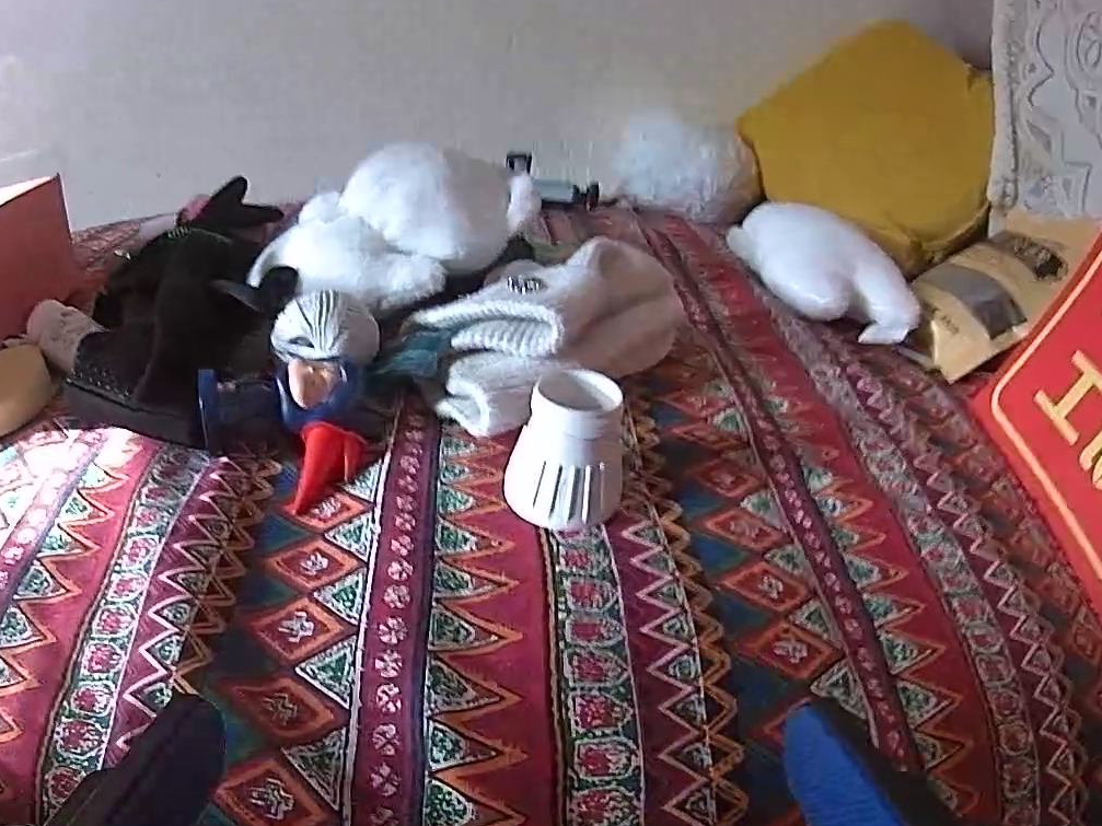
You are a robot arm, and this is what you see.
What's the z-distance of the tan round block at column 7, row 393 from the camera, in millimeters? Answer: 356 mm
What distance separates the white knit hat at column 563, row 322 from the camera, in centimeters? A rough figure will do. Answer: 36 cm
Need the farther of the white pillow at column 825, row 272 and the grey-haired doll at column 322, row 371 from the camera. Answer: the white pillow
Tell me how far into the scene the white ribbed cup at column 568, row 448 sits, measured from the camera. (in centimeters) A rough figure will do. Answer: 30 cm
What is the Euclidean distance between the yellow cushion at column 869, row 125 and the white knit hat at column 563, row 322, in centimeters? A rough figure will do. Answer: 59 cm
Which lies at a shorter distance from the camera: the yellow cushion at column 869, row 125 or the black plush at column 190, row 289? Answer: the black plush
